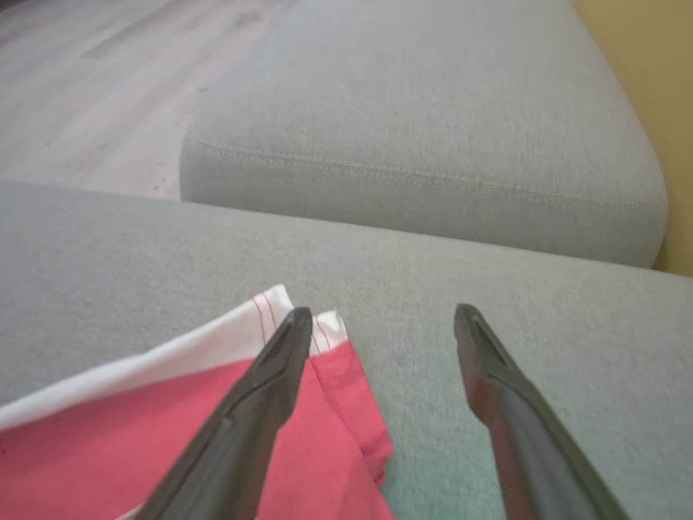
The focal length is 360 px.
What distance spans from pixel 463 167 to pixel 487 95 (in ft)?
0.36

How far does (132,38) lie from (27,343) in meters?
1.76

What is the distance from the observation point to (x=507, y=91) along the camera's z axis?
0.40 m

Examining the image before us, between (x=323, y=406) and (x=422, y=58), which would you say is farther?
(x=422, y=58)

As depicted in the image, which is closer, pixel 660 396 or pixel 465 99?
pixel 660 396

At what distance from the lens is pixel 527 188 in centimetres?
33.6

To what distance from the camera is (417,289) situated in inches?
8.26

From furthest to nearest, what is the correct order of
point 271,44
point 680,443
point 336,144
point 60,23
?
1. point 60,23
2. point 271,44
3. point 336,144
4. point 680,443

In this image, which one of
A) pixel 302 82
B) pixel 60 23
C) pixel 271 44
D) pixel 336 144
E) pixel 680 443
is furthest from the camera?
pixel 60 23

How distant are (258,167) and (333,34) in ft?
0.82

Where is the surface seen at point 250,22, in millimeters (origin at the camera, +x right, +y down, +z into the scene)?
(-406, -1011, 1615)

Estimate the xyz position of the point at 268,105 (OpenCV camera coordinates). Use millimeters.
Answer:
(-84, -167, 409)

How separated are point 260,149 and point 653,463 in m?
0.39

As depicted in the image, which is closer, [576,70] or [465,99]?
[465,99]

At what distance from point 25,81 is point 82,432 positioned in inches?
66.62

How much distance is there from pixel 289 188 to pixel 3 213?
225mm

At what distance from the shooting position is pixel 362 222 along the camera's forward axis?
38.5 centimetres

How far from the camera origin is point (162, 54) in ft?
4.63

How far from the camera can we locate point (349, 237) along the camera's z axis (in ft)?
0.81

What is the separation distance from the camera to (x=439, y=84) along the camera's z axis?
408mm

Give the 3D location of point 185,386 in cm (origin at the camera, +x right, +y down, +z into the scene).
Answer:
(-6.7, 5.3, 14.9)

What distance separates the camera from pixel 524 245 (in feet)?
1.17

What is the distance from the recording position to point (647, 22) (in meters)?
0.52
